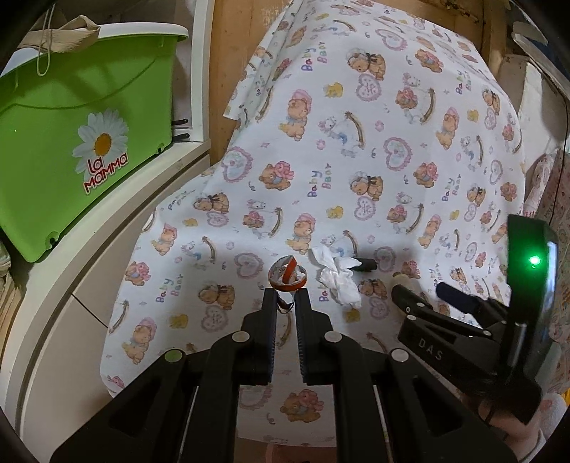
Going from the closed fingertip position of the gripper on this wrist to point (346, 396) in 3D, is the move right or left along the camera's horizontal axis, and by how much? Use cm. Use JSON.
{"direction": "right", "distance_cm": 1.9}

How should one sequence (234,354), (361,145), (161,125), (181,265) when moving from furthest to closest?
(161,125)
(181,265)
(361,145)
(234,354)

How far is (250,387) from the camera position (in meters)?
0.145

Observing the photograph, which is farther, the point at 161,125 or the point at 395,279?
the point at 161,125

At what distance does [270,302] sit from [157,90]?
416mm

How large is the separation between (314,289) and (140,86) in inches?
15.90

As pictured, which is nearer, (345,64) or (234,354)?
(234,354)

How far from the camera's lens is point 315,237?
0.832ft

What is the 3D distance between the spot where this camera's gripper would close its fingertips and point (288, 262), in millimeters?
22

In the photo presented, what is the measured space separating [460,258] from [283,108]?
0.322 m

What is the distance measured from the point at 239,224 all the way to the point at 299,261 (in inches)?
3.14

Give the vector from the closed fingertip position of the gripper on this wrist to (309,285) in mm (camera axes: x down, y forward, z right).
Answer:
(15, 97, 28)

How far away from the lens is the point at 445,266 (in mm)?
259

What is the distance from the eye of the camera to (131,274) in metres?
0.198

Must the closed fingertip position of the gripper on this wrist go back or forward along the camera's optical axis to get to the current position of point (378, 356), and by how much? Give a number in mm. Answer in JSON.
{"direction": "back", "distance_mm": 61}

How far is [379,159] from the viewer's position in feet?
0.660

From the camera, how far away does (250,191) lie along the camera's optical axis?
8.47 inches

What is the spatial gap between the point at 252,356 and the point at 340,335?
0.115 feet

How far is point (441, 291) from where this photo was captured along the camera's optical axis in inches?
7.62

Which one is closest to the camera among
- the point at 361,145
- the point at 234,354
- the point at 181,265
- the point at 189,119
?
the point at 234,354

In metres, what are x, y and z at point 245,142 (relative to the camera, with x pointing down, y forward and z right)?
(-0.086, 0.181, -0.034)

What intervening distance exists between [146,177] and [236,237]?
0.223 meters

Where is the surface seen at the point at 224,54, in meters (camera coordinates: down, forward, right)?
(-0.392, 0.332, -0.127)

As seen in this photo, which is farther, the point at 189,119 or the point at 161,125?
the point at 189,119

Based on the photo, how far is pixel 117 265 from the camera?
0.272 m

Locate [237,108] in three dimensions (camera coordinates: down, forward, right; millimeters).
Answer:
(-246, 356, -88)

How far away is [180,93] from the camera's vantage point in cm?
37.0
